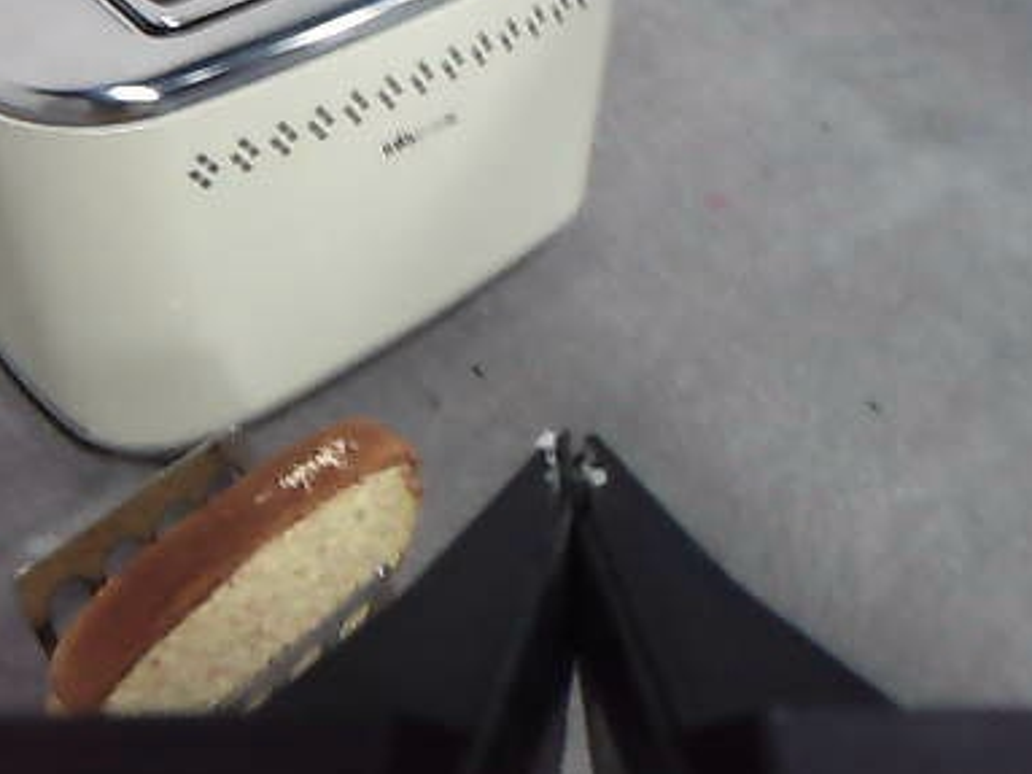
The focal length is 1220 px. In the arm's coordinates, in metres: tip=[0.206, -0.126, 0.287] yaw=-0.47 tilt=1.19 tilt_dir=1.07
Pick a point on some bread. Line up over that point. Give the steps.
Bread: pixel (268, 559)
Going straight down, the gripper lands: below the picture
Error right in the picture ≈ -0.061 m
Error up in the picture ≈ 0.079 m
Picture right, in the arm's axes = (cos(yaw), sin(yaw)) = (cos(-0.47), sin(-0.47)) = (0.892, -0.453)
Picture up, in the arm's axes = (-sin(yaw), cos(yaw)) = (0.453, 0.892)
Move = error right × picture right + error up × picture up = -0.061 × (0.892, -0.453) + 0.079 × (0.453, 0.892) = (-0.019, 0.098) m
Goal = tip + move = (0.206, -0.126) + (-0.019, 0.098) = (0.187, -0.028) m
Distance to move = √((-0.019)² + 0.098²) = 0.100 m
Lined up to begin with (within 0.02 m)? 0.100 ≥ 0.02, so no
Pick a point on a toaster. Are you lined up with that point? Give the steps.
Toaster: pixel (243, 47)
Going straight down, the gripper lands: below the picture
Error right in the picture ≈ -0.087 m
Error up in the picture ≈ 0.213 m
Picture right, in the arm's axes = (cos(yaw), sin(yaw)) = (cos(-0.47), sin(-0.47)) = (0.892, -0.453)
Picture up, in the arm's axes = (-sin(yaw), cos(yaw)) = (0.453, 0.892)
Move = error right × picture right + error up × picture up = -0.087 × (0.892, -0.453) + 0.213 × (0.453, 0.892) = (0.019, 0.229) m
Goal = tip + move = (0.206, -0.126) + (0.019, 0.229) = (0.225, 0.103) m
Distance to move = √(0.019² + 0.229²) = 0.230 m
Lined up (within 0.02 m)? 0.230 ≥ 0.02, so no
